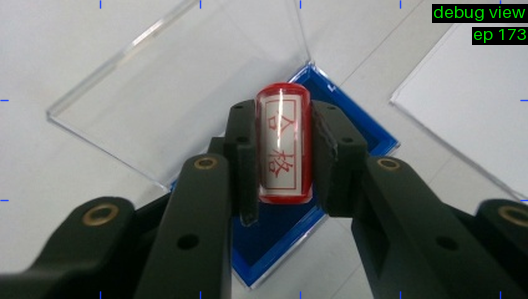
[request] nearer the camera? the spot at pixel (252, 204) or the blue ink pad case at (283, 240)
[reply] The spot at pixel (252, 204)
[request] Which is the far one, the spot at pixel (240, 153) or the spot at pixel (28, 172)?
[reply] The spot at pixel (28, 172)
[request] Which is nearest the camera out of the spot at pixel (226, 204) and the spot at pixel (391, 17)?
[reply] The spot at pixel (226, 204)
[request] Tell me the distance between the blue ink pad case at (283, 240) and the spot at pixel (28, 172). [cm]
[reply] 20.1 cm
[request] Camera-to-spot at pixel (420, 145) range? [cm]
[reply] 19.1 cm
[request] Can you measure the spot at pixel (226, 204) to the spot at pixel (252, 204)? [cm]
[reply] 2.6 cm
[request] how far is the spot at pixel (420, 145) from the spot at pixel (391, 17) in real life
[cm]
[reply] 10.5 cm
